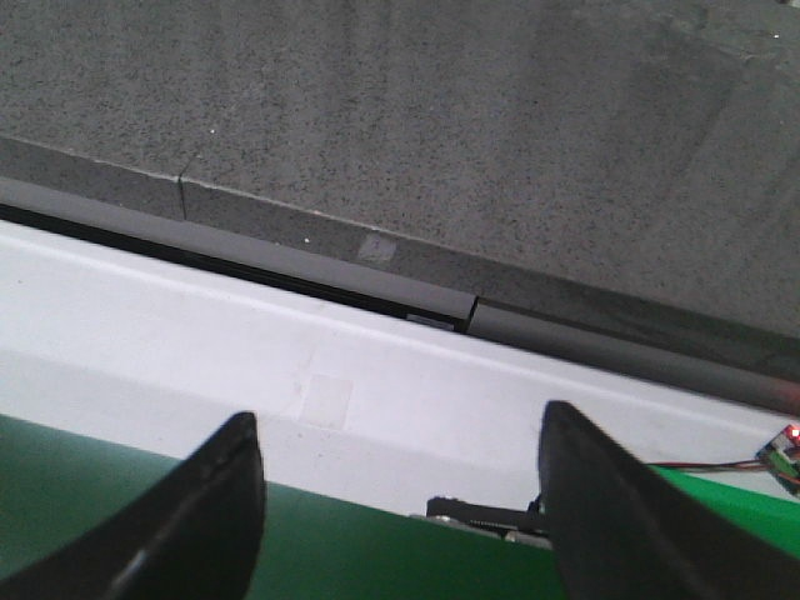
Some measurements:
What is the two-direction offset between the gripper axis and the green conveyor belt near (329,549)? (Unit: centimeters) Shift 3.7 cm left and 15.6 cm down.
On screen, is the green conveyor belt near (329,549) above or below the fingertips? In the image, the green conveyor belt near (329,549) is below the fingertips.
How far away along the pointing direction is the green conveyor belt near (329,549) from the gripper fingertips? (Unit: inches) Something like 5.5 in.
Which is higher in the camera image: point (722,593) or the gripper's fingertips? The gripper's fingertips are higher in the camera image.
